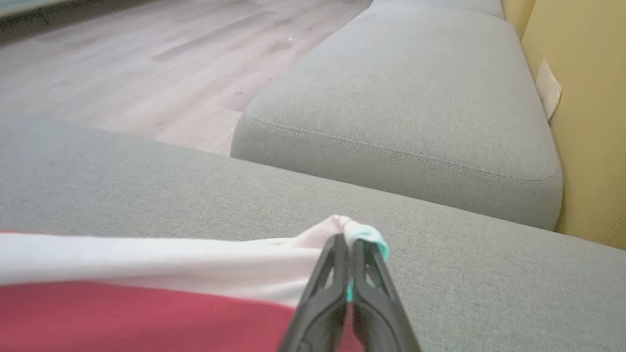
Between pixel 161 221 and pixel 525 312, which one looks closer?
pixel 525 312

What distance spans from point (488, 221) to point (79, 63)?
6.437ft

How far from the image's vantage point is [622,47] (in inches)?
19.25

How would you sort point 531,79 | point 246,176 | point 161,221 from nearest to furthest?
point 161,221 → point 246,176 → point 531,79

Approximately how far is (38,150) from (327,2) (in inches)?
120.96

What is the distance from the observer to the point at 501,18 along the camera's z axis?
1.389 m

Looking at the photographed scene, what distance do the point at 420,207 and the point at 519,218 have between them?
228mm

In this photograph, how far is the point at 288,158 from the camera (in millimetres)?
580

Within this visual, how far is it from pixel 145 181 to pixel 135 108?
45.01 inches

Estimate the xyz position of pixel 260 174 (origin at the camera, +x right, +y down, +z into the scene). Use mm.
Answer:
(-60, -1, 409)

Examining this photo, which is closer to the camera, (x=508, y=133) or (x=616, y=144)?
(x=616, y=144)

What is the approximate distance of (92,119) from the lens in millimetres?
1297

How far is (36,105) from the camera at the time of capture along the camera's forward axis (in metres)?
1.385

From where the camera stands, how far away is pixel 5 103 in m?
1.382

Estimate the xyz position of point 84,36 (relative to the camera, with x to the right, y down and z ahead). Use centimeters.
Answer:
(-125.4, -76.1, 207.3)

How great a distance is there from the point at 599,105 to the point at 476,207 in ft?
0.832

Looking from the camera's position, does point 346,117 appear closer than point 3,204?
No

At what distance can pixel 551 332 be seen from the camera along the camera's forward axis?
0.230 meters

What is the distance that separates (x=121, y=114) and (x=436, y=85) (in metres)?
1.150

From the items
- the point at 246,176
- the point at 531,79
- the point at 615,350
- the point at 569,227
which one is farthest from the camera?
the point at 531,79

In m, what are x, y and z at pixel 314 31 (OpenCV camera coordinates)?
(0.018, -0.918, 2.323)

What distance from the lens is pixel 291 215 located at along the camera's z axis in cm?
33.1

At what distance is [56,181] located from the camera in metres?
0.370
